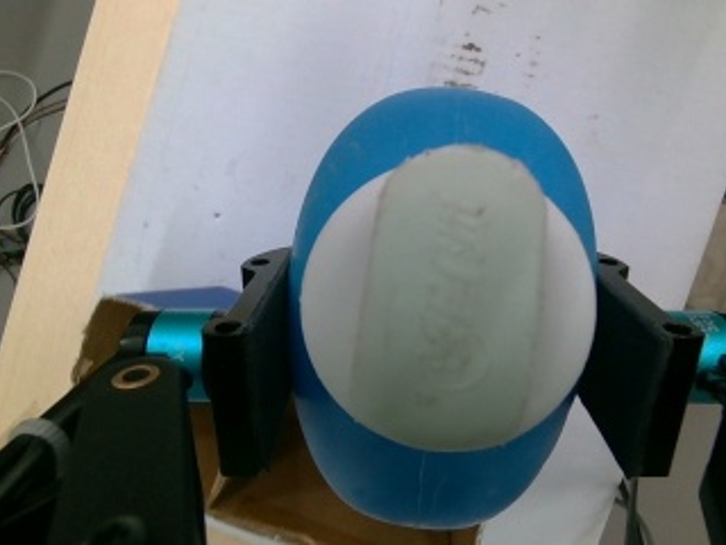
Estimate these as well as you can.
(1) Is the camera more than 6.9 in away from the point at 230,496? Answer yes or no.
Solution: Yes.
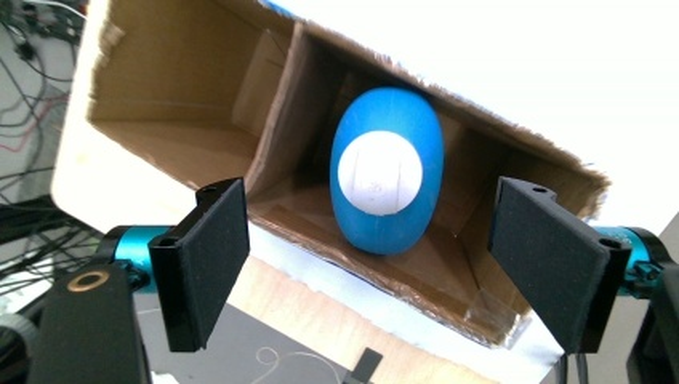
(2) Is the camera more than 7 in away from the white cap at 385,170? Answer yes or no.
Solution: No.
